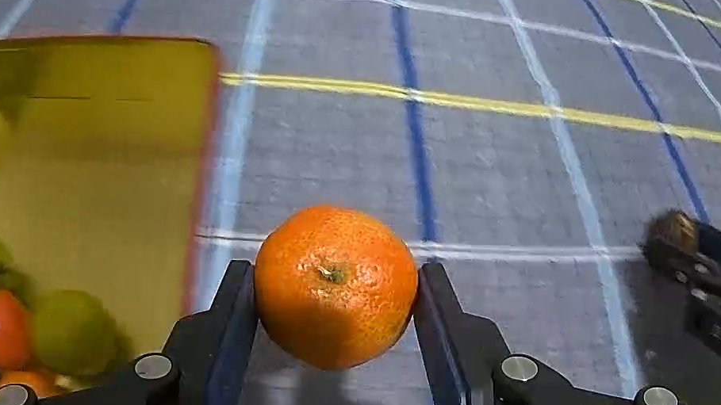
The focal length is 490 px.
(1) Estimate the large orange at (338, 281)'s real width, not how big it looks in the image. [mm]
Solution: 37
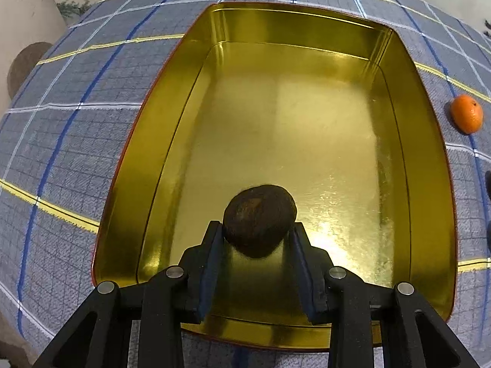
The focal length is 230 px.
(2) Estimate the dark wrinkled round fruit at (258, 217)'s real width, not how big it looks in the image. [mm]
Solution: 33
